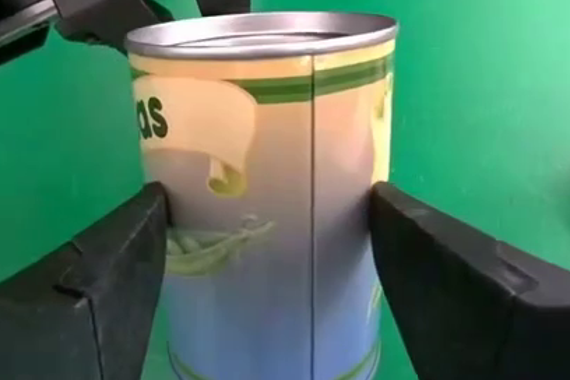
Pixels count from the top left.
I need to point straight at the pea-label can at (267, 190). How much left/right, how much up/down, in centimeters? Go 0.4 cm to the left and 1.4 cm up.
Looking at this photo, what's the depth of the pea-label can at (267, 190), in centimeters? I'd estimate 8.8 cm.
